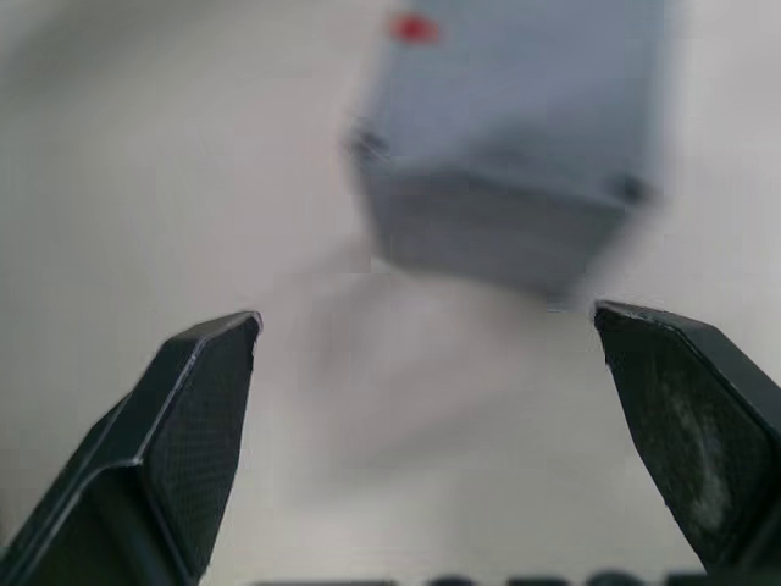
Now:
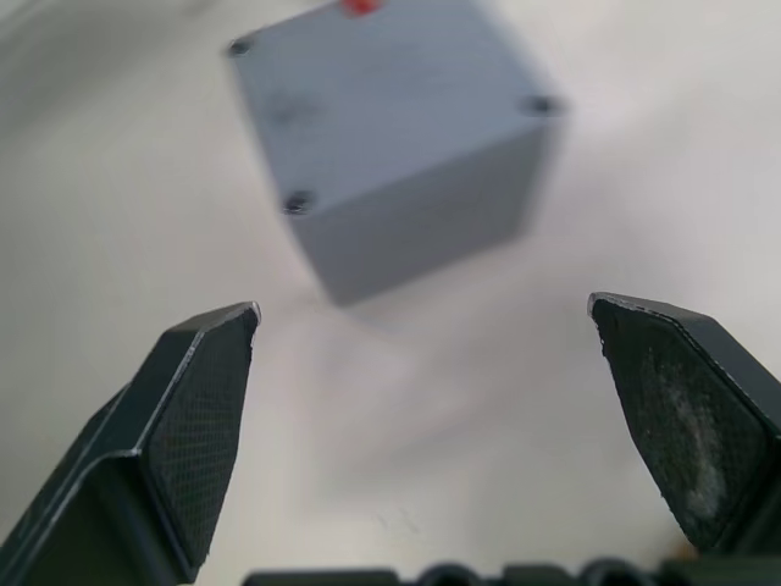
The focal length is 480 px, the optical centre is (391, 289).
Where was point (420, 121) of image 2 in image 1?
[523, 128]
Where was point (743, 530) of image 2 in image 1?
on the gripper
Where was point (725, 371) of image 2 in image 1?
on the gripper
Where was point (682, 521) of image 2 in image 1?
on the gripper
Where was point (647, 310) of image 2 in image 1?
on the gripper
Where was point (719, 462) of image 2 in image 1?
on the gripper
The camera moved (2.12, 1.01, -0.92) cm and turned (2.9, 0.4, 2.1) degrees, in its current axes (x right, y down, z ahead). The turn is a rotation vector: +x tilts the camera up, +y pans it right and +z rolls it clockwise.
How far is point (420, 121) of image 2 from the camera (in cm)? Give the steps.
In image 1: (523, 128)
Lens distortion: small
Without the rotation = (523, 128) rotated by (-2.9, -0.4, -2.1) degrees = (512, 150)
Parallax in x = 512 - 420 = 92 px
Pixels from centre = 512 - 391 = 121 px
Depth = (focal length * move right - pixels from centre * move ahead) / parallax = (480 * 2.12 - 121 * (-0.92)) / 92 = (1017.6 - (-111.32)) / 92 = 1128.92 / 92 = 12.3 cm
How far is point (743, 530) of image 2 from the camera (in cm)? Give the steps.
In image 1: it moves with the camera, so can't triangulate
Depth by eye ≈ 6.2 cm
